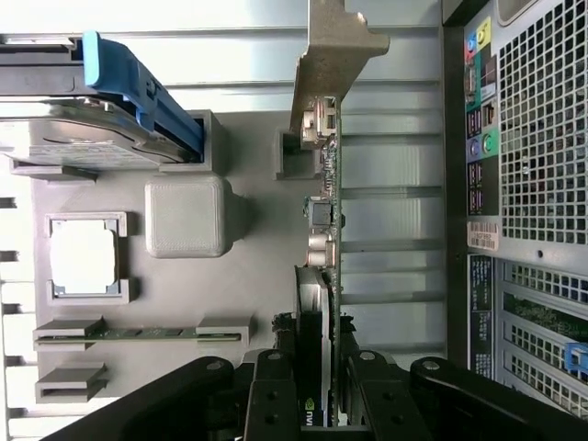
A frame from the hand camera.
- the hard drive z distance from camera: 141 millimetres
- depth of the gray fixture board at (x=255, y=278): 267 millimetres
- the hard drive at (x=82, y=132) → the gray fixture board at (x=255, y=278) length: 157 millimetres
